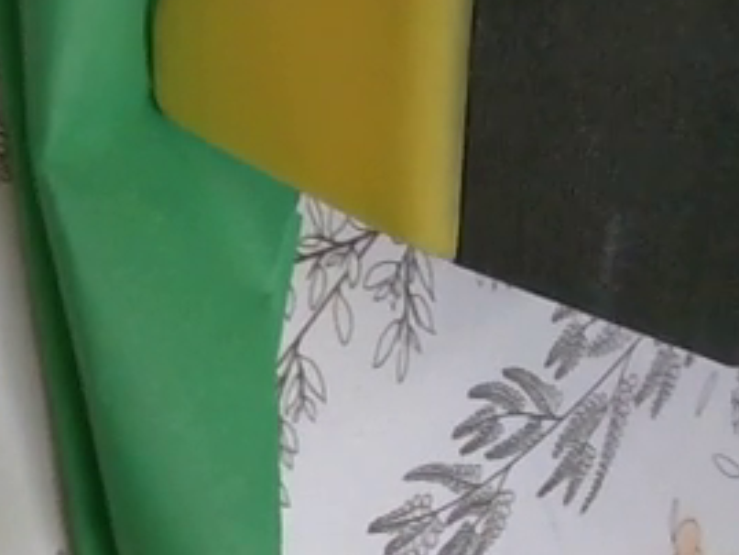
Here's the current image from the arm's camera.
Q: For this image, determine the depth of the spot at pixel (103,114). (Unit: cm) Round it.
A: 11
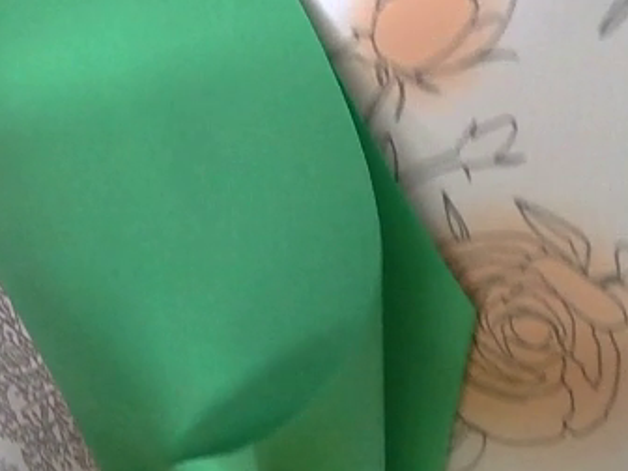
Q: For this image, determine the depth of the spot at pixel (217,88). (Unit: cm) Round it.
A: 10
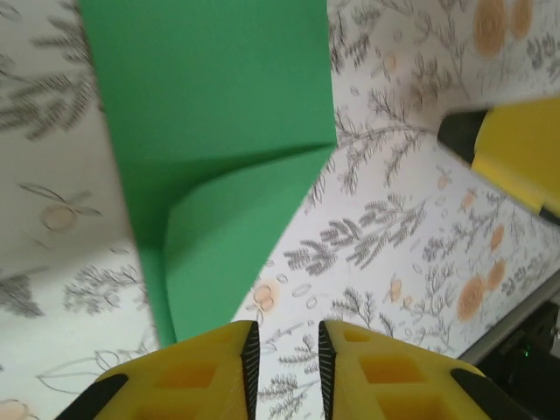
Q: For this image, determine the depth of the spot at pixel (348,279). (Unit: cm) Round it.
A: 19
